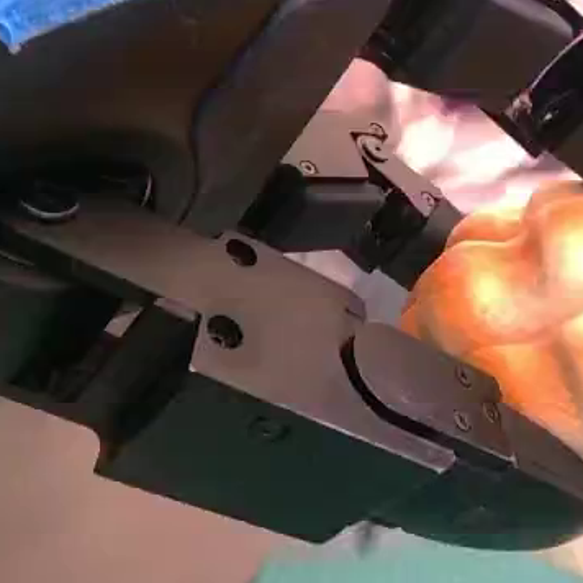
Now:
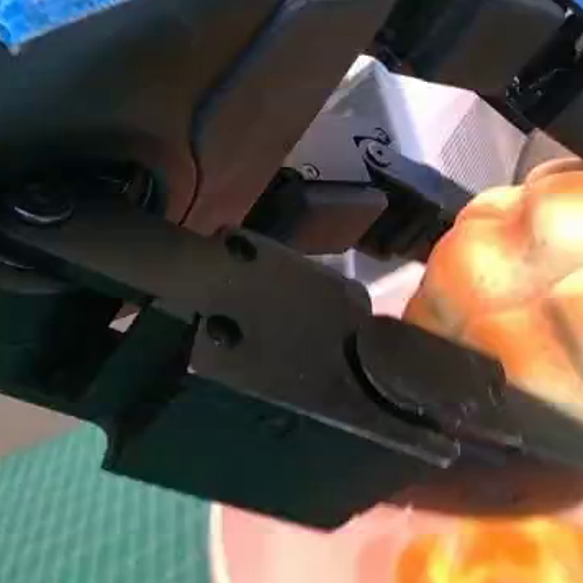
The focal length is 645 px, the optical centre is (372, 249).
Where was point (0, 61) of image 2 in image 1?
on the gripper
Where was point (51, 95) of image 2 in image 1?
on the gripper
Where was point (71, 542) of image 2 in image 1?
out of view
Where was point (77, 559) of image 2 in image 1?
out of view
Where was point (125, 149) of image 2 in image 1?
on the gripper
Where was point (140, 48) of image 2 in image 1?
on the gripper
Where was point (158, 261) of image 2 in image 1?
on the gripper
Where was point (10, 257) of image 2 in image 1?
on the gripper
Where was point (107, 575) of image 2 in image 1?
out of view
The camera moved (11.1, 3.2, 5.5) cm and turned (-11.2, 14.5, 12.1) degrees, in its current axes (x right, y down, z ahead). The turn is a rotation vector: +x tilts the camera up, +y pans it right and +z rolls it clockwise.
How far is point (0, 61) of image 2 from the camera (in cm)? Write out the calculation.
Match in image 1: it moves with the camera, so can't triangulate
Depth ≈ 5.0 cm
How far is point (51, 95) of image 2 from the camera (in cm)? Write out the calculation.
Match in image 1: it moves with the camera, so can't triangulate
Depth ≈ 5.4 cm
